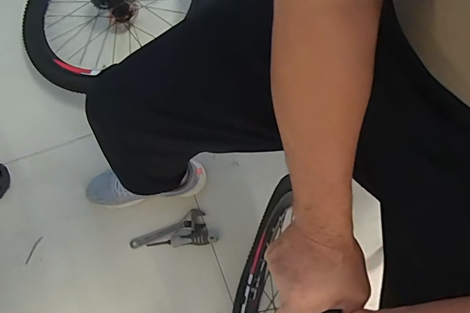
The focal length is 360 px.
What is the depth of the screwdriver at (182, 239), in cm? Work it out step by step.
Edge pixels: (147, 243), (218, 237)
True size across the view ≈ 17.0 cm
Size in pixels = √((218 − 147)² + (243 − 237)²) = 71 px
Depth = focal length × true size ÷ size in pixels = 360 × 17.0 ÷ 71 = 86.2 cm
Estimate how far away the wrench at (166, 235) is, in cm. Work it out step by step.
Edge pixels: (129, 243), (209, 239)
True size across the view ≈ 19.3 cm
Size in pixels = √((209 − 129)² + (243 − 239)²) = 80 px
Depth = focal length × true size ÷ size in pixels = 360 × 19.3 ÷ 80 = 86.8 cm
